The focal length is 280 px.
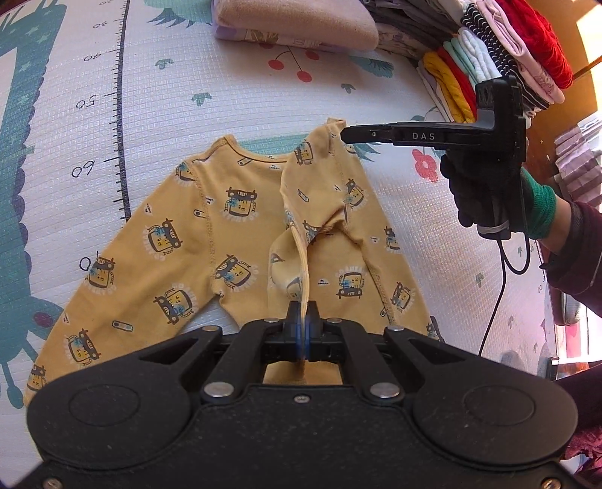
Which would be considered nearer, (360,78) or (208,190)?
(208,190)

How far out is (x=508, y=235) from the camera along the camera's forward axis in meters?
0.270

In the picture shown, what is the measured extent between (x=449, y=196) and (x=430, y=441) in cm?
44.0

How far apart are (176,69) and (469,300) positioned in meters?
0.535

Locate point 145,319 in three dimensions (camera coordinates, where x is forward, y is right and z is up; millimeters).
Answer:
(216, -141, -69)

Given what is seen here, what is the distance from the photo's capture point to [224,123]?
0.975 ft

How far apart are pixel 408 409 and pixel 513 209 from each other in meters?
0.299

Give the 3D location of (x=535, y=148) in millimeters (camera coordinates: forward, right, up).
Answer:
(753, 895, 361)

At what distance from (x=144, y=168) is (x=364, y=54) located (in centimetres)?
44.5

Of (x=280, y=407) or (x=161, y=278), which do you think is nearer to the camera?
(x=280, y=407)

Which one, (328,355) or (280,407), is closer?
(280,407)

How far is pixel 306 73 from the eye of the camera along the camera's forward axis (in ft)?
1.206

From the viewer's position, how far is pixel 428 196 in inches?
15.22

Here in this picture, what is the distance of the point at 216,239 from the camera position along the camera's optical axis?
0.258m

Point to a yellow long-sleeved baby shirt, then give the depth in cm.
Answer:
[225, 233], 26.3 cm

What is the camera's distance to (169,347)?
0.077 m

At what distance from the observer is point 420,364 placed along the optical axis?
67 mm

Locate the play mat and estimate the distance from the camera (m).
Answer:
(187, 112), 0.284 m

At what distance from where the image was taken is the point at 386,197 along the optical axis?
353mm
